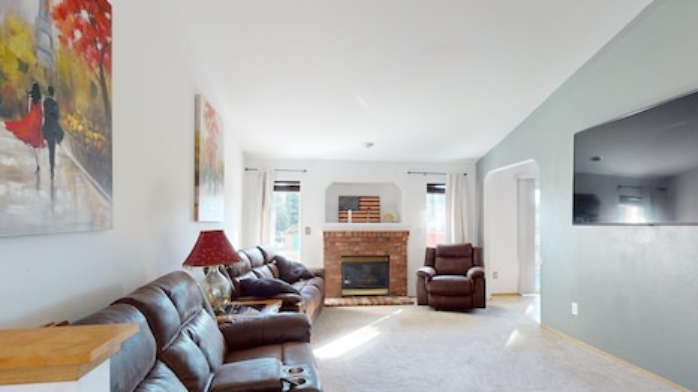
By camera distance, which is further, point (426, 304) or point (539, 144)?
point (426, 304)

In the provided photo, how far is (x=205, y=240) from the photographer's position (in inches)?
103

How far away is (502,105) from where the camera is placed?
451 cm

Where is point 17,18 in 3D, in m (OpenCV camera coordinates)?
(-1.03, -0.55, 1.25)

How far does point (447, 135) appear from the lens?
17.6 ft

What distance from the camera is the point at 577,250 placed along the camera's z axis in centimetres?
378

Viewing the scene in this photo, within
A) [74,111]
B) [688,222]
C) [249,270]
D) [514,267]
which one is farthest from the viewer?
[514,267]

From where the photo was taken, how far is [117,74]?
77.7 inches

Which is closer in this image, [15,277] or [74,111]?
[15,277]

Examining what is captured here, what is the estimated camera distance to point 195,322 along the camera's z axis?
77.4 inches

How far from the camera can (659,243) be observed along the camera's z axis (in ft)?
9.34

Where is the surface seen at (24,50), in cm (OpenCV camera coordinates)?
(-103, -46, 128)

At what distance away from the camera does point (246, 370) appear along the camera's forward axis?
1727 millimetres

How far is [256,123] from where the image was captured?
4891 millimetres

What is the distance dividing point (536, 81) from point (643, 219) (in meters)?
1.85

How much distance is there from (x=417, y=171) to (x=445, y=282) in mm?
2158

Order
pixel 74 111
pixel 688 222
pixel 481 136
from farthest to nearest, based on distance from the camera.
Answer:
pixel 481 136
pixel 688 222
pixel 74 111

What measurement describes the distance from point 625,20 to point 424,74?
171 centimetres

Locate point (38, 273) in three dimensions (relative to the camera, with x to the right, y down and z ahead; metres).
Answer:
(-1.10, 0.28, 1.36)

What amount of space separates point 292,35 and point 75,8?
1837 millimetres

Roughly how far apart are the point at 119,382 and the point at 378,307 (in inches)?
183

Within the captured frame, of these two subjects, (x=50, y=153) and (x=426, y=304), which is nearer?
(x=50, y=153)

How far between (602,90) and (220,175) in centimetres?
389
